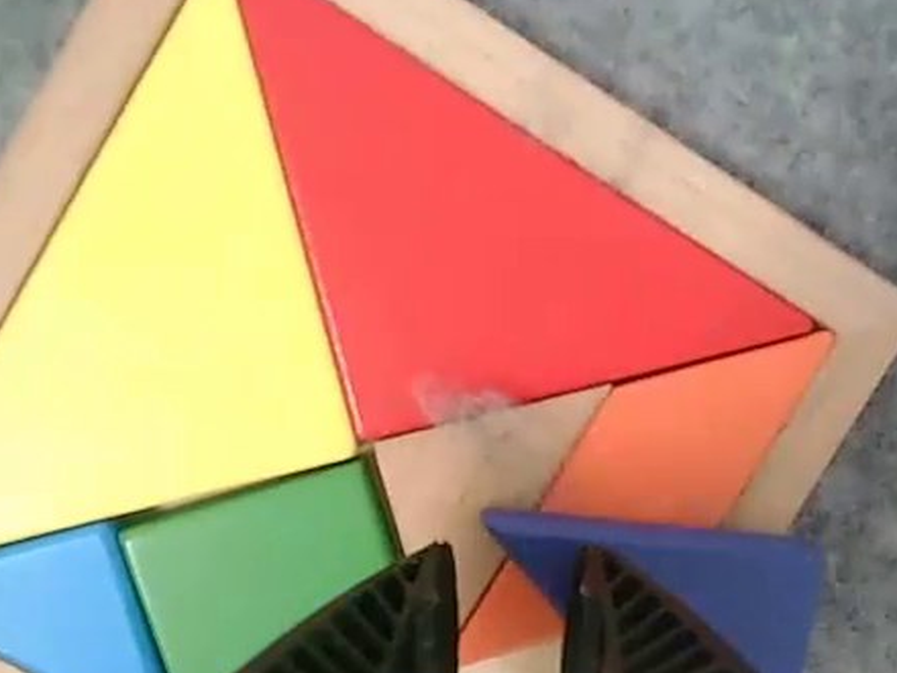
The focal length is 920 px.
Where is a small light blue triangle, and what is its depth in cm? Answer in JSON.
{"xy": [31, 602], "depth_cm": 13.0}
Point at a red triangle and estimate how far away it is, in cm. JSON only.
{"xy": [471, 227], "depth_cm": 13.0}
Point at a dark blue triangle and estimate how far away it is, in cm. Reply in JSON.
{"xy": [714, 576], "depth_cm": 13.5}
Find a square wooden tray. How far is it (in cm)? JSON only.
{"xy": [861, 331], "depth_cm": 13.8}
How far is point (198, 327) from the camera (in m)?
0.13
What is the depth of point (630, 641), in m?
0.11
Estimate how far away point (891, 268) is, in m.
0.15
